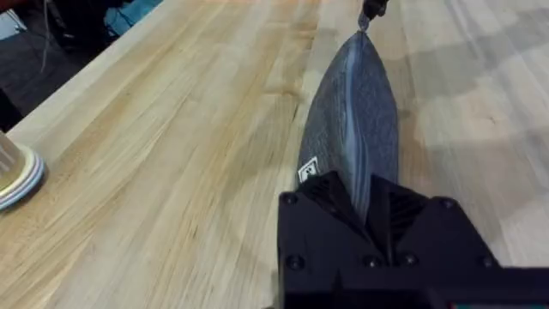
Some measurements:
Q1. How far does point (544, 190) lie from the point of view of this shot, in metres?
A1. 0.268m.

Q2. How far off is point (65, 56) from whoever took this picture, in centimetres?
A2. 220.2cm.

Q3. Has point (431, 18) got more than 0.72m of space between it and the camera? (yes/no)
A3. No.

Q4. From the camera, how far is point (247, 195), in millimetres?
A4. 277mm.

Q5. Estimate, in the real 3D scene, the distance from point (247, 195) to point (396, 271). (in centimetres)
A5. 19.4cm.

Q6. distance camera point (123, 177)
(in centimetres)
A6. 29.9cm.

